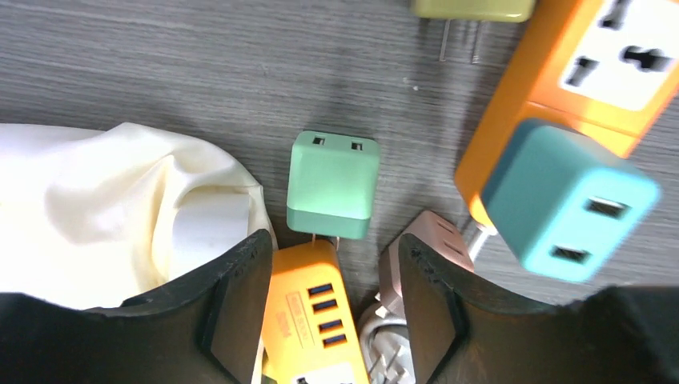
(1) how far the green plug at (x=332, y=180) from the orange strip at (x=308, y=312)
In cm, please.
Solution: 7.1 centimeters.
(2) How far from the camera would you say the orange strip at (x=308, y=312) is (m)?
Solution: 0.177 meters.
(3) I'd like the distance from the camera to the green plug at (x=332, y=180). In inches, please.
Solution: 6.2 inches.
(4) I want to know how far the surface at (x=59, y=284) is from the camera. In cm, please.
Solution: 15.8 centimeters.
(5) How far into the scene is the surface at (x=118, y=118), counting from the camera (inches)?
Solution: 7.0 inches.
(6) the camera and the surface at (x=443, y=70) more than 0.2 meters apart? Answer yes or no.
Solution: No.
